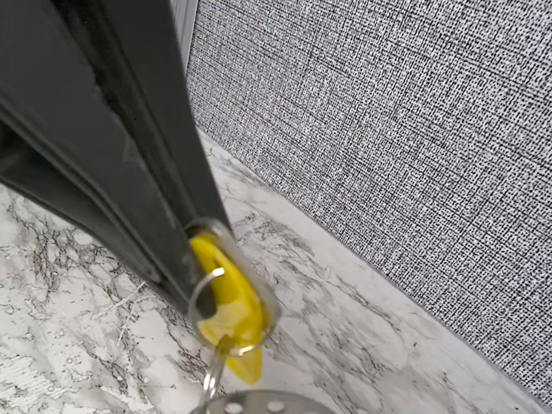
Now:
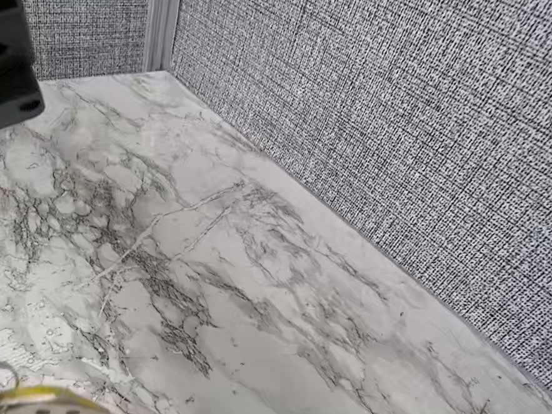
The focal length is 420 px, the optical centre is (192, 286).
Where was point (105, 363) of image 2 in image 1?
[124, 391]
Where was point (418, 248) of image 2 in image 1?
[429, 279]
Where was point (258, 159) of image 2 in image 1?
[267, 194]
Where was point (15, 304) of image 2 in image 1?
[36, 333]
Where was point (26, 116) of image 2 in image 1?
moved
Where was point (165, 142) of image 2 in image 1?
hidden
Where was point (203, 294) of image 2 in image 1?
hidden
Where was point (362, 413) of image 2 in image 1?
out of view
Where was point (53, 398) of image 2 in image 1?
moved
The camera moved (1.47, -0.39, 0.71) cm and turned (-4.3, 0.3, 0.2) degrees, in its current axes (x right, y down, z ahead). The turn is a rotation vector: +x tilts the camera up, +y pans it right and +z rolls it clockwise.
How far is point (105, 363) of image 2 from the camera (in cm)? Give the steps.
In image 1: (124, 391)
Lens distortion: small, but non-square pixels can throw off triangulation
Estimated depth ≈ 36.7 cm
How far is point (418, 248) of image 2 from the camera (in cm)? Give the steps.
In image 1: (429, 279)
Lens distortion: small
Corrected for the turn = (429, 279) rotated by (4.3, -0.3, -0.2) degrees = (427, 247)
Disparity in x = 427 − 418 = 9 px, too small to triangulate
Estimated depth ≈ 56.0 cm
